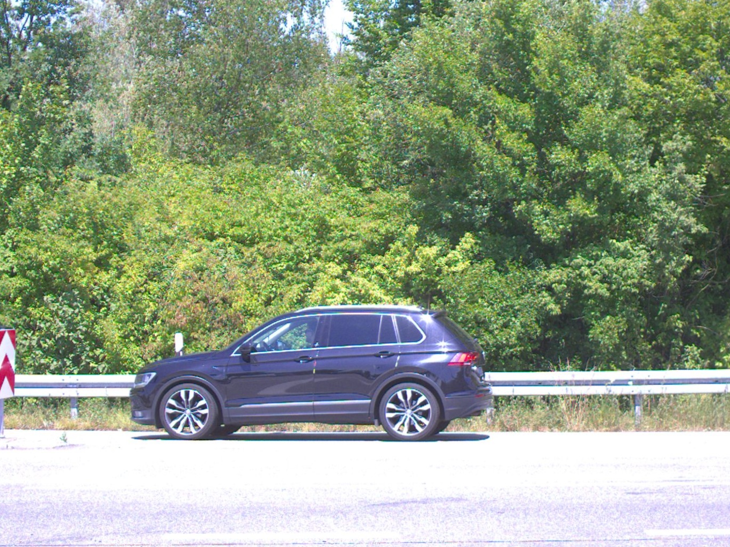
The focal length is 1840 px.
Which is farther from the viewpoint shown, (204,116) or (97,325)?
(204,116)

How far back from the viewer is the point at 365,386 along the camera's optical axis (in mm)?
21893

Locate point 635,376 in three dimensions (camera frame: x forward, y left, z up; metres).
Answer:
(24.46, -3.60, -1.36)

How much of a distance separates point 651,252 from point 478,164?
2.94 meters

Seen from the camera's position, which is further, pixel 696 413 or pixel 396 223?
pixel 396 223

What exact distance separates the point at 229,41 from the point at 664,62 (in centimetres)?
1321

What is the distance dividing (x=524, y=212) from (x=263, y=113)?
11.1 metres

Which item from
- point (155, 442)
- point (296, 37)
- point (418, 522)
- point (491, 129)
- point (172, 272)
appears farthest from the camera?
point (296, 37)

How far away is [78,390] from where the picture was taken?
26.2 meters

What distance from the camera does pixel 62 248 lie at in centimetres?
2830

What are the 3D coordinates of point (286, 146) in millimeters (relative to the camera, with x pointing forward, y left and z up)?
(37828, 1620, 2610)

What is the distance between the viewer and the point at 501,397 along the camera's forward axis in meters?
21.7

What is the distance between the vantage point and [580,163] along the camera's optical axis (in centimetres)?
2616

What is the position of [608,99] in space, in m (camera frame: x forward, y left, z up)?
(27.16, -3.61, 2.55)

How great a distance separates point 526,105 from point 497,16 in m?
1.40

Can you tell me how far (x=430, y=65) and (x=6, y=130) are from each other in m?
7.01

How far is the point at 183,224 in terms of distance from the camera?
1200 inches

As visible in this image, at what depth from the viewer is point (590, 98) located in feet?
86.9

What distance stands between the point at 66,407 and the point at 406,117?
279 inches

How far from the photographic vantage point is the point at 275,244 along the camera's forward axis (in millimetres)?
28713

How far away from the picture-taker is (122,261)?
29678 mm

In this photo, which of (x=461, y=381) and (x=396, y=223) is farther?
(x=396, y=223)

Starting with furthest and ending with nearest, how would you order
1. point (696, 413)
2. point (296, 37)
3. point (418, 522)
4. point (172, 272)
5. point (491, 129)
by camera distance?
point (296, 37) > point (172, 272) > point (491, 129) > point (696, 413) > point (418, 522)
